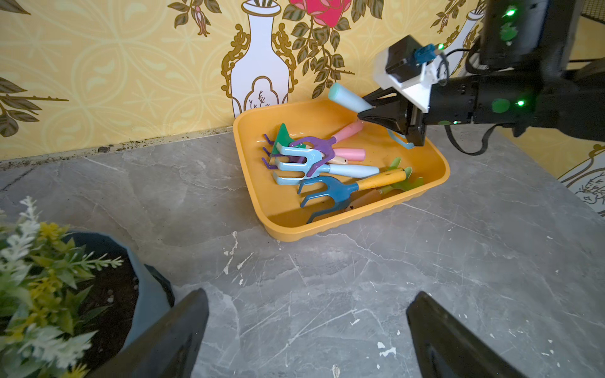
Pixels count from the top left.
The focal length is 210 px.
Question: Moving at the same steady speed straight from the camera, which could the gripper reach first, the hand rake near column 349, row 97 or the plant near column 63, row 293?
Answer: the plant

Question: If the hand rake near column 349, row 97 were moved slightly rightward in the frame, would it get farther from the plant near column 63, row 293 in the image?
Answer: yes

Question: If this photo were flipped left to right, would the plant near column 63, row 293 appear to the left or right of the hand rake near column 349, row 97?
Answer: right

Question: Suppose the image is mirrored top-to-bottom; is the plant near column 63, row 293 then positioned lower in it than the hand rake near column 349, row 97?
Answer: no

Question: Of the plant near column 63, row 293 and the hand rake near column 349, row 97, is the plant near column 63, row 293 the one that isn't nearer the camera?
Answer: no

